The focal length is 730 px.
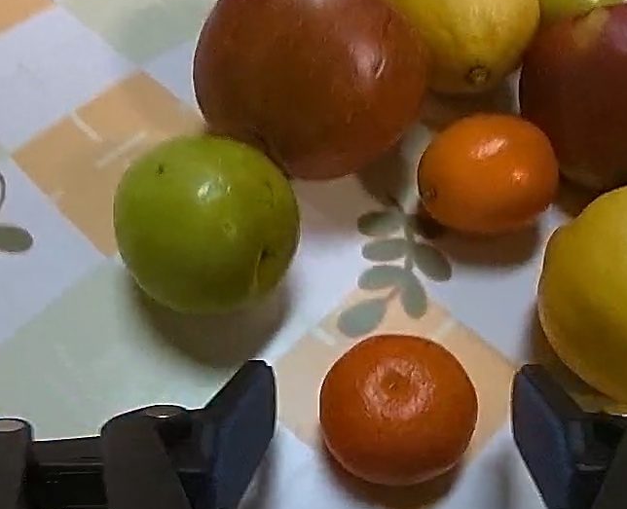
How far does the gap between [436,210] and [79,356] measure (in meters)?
0.11

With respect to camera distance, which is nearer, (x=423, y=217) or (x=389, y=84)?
(x=389, y=84)

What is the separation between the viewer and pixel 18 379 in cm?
18.5

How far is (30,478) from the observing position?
0.09m

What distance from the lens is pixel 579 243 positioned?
6.59 inches

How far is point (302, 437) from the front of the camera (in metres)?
0.18

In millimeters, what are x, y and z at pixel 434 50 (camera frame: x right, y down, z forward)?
(37, -63, 215)

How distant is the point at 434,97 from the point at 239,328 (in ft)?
0.35

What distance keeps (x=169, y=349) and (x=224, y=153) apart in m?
0.06

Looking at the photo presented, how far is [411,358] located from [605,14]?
12.4 cm

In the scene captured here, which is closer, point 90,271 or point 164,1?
point 90,271

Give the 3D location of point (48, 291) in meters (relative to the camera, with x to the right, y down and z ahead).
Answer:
(-0.076, 0.011, 0.200)

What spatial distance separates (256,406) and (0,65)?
18.1 centimetres

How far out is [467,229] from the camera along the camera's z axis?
0.20 m

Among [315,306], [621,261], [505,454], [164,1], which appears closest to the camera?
[621,261]

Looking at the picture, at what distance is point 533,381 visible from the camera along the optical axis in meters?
0.13

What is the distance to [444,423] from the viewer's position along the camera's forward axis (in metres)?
0.15

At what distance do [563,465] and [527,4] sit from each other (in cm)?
16.2

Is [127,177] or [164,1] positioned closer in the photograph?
[127,177]

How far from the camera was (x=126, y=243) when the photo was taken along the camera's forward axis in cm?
17.3

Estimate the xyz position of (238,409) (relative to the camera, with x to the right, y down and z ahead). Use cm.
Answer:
(-1.3, 2.6, 12.2)

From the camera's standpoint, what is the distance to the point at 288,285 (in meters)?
0.21

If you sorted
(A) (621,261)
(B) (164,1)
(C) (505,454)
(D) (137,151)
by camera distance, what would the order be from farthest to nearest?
1. (B) (164,1)
2. (D) (137,151)
3. (C) (505,454)
4. (A) (621,261)
